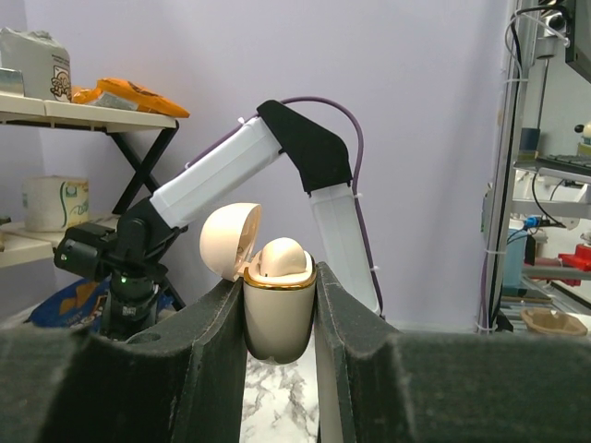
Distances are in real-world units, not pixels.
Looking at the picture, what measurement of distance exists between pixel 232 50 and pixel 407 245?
21.78 inches

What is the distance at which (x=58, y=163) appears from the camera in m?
0.834

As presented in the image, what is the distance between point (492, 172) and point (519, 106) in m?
0.130

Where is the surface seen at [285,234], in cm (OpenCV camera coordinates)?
(-2.7, 2.0, 81.1)

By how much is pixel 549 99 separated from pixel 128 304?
474.9 cm

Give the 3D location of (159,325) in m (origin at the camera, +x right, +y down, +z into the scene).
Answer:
(-0.031, 0.022, 0.080)

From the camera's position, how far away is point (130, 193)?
30.87 inches

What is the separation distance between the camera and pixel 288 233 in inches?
31.86

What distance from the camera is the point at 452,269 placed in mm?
775

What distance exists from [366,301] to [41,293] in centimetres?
82.7

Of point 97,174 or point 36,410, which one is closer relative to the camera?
point 36,410

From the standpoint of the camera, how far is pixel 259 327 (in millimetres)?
83

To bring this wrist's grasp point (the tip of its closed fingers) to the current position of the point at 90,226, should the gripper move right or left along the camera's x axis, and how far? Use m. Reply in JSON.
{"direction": "left", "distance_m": 0.284}

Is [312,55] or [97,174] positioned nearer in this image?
[312,55]

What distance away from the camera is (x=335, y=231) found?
1.469 ft

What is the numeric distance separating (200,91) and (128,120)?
0.219 meters

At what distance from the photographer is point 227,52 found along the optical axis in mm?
751

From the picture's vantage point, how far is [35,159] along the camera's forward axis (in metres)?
0.831

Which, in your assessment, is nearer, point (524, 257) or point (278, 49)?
point (278, 49)

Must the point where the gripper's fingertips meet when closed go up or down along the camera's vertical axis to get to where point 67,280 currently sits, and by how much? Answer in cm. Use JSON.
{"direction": "down", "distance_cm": 12.2}

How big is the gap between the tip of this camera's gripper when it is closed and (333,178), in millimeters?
297

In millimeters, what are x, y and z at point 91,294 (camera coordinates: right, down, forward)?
(-422, 141, 735)

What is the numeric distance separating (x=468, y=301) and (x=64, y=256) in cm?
75.9

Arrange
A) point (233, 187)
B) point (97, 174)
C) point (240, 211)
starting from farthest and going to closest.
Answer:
point (97, 174) > point (233, 187) > point (240, 211)

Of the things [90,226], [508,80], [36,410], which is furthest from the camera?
[508,80]

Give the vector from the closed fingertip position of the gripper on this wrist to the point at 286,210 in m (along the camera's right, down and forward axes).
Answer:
(-0.018, -0.052, 0.651)

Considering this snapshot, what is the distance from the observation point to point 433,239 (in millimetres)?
769
